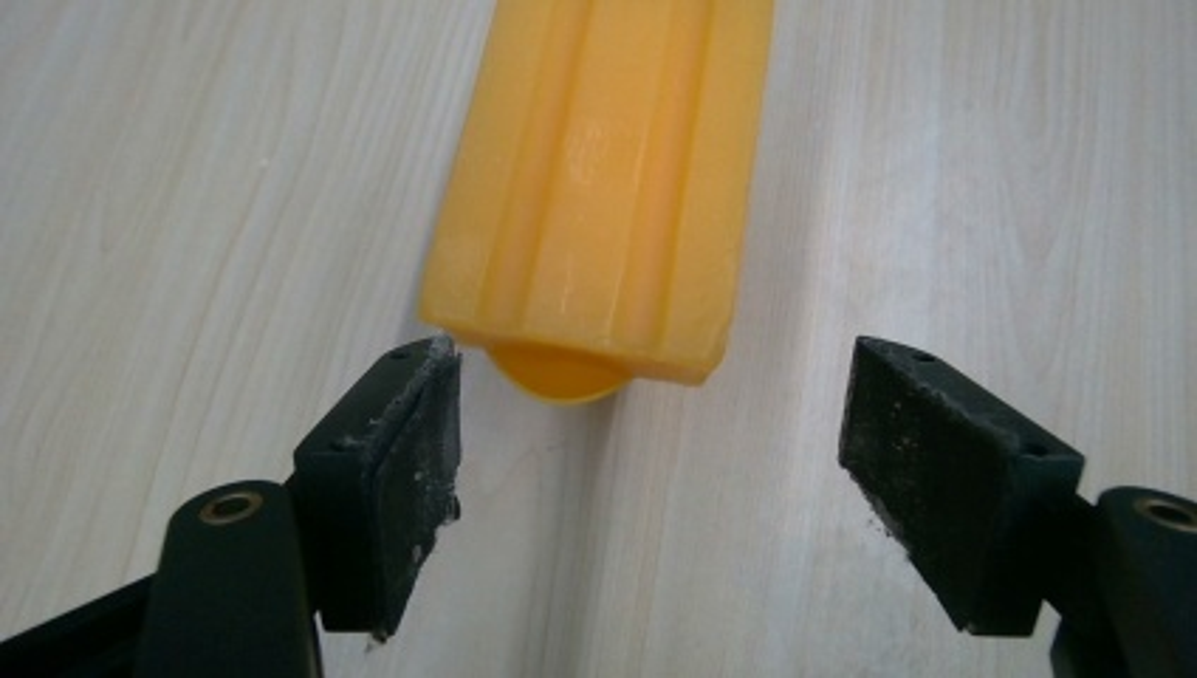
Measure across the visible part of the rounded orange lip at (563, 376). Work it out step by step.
Physical size ≈ 3.1 cm
Opposite edges: (493, 359), (613, 389)
Apparent size = sqrt((613 - 493)^2 + (389 - 359)^2) = 124 px
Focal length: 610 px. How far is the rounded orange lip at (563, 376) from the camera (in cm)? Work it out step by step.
Depth = focal length * physical size / apparent size = 610 * 3.1 / 124 = 15.2 cm
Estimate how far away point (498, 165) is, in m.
0.144
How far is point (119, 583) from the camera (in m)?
0.210
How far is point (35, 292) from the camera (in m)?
0.241
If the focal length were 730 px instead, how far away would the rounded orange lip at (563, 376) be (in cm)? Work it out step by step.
Depth = focal length * physical size / apparent size = 730 * 3.1 / 124 = 18.2 cm
